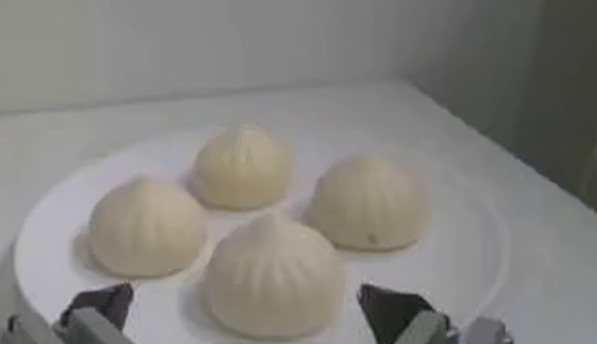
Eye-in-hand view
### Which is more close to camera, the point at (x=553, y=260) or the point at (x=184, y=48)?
the point at (x=553, y=260)

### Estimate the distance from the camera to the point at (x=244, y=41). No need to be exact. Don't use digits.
sixty-seven centimetres

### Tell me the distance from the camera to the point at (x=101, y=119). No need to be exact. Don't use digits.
sixty-eight centimetres

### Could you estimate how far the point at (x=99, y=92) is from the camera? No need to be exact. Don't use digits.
sixty-six centimetres

